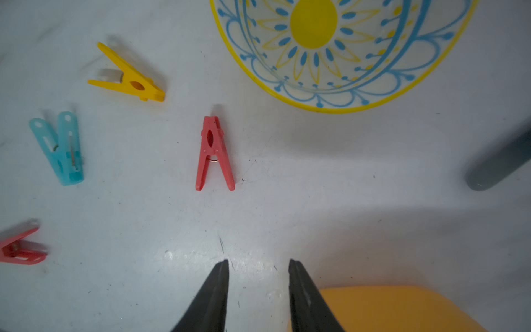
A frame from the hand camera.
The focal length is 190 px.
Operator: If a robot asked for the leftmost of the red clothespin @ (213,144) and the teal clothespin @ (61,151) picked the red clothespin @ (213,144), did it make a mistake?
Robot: yes
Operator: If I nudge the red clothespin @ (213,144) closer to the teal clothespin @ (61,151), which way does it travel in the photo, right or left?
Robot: left
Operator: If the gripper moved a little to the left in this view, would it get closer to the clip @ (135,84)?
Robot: yes
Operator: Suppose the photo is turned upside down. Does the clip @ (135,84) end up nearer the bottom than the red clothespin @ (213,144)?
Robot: yes
